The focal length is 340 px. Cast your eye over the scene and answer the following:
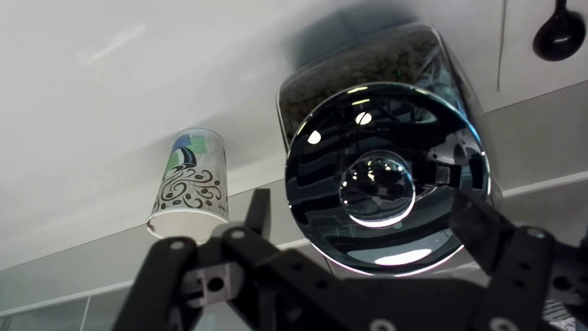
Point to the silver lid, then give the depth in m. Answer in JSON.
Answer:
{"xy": [378, 188], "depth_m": 0.205}

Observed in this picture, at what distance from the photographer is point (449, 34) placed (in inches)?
11.96

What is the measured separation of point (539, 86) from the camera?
1.206 feet

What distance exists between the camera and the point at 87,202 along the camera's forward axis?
53.2cm

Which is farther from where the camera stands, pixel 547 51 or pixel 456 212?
pixel 547 51

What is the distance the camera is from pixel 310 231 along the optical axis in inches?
9.05

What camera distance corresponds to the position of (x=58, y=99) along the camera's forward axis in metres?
0.35

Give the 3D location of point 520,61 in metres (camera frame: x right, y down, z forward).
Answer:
(0.223, -0.105, 0.335)

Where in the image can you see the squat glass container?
(358, 60)

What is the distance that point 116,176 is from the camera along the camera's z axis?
472 mm

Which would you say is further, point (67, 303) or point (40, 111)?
point (67, 303)

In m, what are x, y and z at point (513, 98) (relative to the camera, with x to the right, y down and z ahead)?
(0.245, -0.077, 0.381)

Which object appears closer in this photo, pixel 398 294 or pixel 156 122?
pixel 398 294

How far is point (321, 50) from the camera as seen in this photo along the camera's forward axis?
31.0 cm

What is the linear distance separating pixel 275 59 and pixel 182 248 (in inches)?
9.71

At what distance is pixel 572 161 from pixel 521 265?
339 millimetres

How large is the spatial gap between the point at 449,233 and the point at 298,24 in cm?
20.4

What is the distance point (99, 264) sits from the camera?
62.3 centimetres

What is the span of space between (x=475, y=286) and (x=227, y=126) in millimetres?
338
